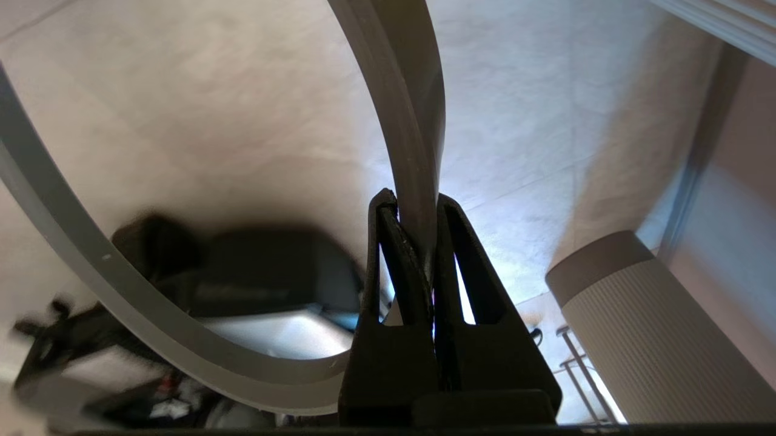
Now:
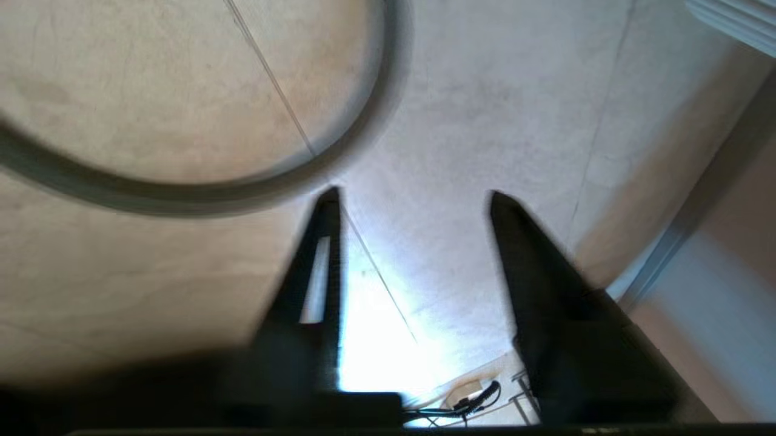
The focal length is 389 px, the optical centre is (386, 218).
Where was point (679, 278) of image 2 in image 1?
[698, 213]
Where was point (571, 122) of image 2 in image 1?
[547, 49]
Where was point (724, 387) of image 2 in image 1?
[748, 319]
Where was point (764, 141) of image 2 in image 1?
[740, 66]
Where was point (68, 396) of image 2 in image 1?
[212, 242]
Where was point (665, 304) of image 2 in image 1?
[691, 243]
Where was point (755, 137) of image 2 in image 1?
[733, 64]
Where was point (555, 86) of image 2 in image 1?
[524, 20]
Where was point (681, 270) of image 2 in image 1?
[698, 204]
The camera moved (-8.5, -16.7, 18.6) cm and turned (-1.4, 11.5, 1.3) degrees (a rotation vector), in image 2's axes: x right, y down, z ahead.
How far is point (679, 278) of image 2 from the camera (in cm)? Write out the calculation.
In image 1: (698, 213)
Lens distortion: small
With the camera's turn undone = (698, 213) rotated by (1.4, -11.5, -1.3) degrees = (586, 199)
Parallax in x = 586 − 679 = -93 px
Pixels from centre = 586 − 386 = 200 px
Depth = (focal length × move right − pixels from centre × move ahead) ÷ parallax = (389 × (-8.5) − 200 × 18.6) ÷ (-93) = (-3306.5 − 3720) ÷ (-93) = -7026.5 ÷ (-93) = 75.6 cm
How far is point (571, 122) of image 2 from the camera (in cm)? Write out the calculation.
In image 1: (547, 49)
Lens distortion: small
With the camera's turn undone = (547, 49) rotated by (1.4, -11.5, -1.3) degrees = (459, 45)
Parallax in x = 459 − 571 = -112 px
Pixels from centre = 459 − 386 = 73 px
Depth = (focal length × move right − pixels from centre × move ahead) ÷ parallax = (389 × (-8.5) − 73 × 18.6) ÷ (-112) = (-3306.5 − 1357.8) ÷ (-112) = -4664.3 ÷ (-112) = 41.6 cm
